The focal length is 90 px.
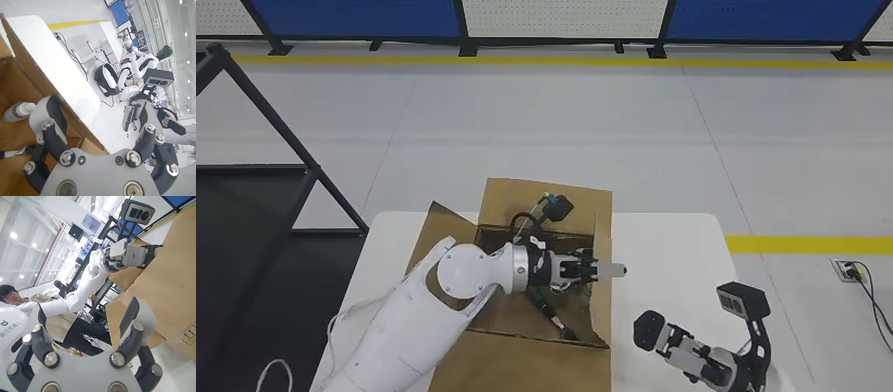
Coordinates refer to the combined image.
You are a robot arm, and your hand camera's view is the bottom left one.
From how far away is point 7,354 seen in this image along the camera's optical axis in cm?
21.1

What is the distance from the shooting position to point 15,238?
2.761 metres

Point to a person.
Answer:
(10, 296)

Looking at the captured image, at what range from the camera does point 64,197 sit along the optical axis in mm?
2621

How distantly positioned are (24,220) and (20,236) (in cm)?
59.3

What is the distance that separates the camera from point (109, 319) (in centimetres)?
34.6

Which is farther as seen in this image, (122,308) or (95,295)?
(95,295)

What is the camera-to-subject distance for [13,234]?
8.685ft

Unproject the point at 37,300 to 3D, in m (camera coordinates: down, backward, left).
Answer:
(0.082, -0.912, 0.662)

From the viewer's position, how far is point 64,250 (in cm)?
514.5

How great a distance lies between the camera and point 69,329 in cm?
99.6

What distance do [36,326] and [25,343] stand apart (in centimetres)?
1.4

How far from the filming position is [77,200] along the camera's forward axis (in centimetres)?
363.0

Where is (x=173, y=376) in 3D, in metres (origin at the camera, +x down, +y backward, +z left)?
(0.171, -0.179, -0.158)

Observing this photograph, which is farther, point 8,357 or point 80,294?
point 80,294

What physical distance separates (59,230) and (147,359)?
5671 mm

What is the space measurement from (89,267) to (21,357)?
1.079 ft

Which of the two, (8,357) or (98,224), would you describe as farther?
(98,224)
